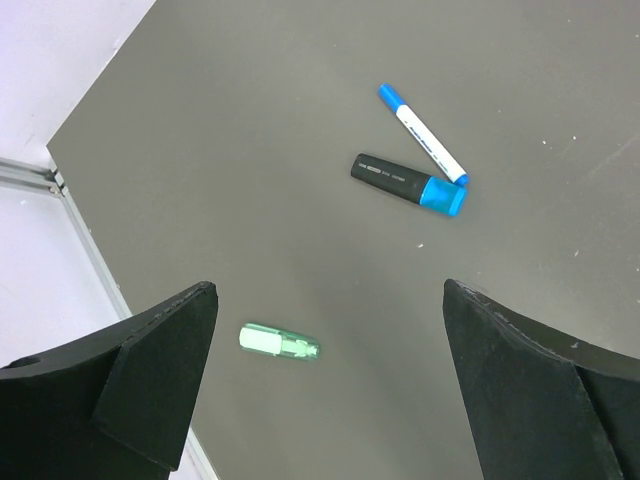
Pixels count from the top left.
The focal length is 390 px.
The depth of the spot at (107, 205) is 51.6 centimeters.
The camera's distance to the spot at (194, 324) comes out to 12.7 centimeters.
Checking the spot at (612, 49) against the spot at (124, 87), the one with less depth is the spot at (612, 49).
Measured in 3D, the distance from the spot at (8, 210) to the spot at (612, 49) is 70.4 centimeters.
